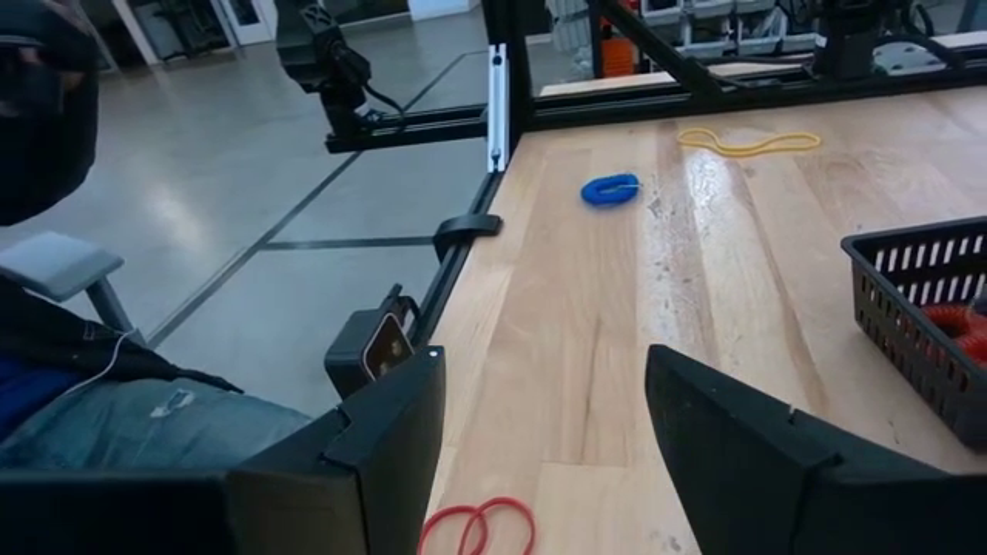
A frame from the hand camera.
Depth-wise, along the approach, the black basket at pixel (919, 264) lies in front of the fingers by sixteen centimetres.
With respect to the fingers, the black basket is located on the right.
